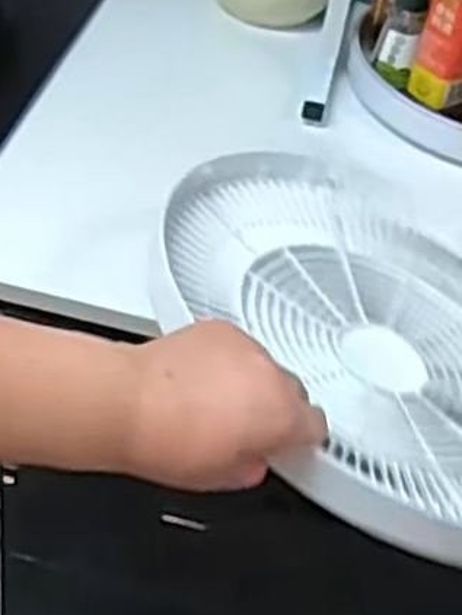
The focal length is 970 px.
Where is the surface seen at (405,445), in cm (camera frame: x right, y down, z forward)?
(10.3, 8.0, 59.9)

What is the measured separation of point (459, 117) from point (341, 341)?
33.7 cm

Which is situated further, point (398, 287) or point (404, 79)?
point (404, 79)

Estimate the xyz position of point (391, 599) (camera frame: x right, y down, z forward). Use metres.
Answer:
(0.179, 0.324, 1.155)

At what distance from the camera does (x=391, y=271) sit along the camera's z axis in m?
0.754

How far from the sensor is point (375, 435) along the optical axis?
0.597 metres

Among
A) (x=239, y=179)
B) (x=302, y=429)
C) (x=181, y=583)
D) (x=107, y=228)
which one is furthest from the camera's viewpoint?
(x=181, y=583)

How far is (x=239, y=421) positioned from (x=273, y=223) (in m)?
0.290

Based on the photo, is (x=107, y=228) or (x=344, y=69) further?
(x=344, y=69)

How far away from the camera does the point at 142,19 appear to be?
1.035 metres

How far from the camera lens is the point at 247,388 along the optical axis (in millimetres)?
463

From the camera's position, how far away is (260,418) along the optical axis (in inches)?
17.86

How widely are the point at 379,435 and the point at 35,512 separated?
1.957 feet

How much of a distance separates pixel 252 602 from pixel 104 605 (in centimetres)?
16.9

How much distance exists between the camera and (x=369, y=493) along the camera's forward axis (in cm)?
51.1

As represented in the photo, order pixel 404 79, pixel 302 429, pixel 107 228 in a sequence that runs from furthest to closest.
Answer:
1. pixel 404 79
2. pixel 107 228
3. pixel 302 429

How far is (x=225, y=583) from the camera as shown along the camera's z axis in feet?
3.760

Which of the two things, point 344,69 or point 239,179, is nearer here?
point 239,179

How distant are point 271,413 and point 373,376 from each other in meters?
0.205

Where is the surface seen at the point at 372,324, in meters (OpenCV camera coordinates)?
(0.099, 0.011, 0.695)

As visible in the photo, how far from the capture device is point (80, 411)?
433 mm

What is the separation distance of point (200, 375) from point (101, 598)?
75.3cm

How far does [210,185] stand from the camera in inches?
27.18
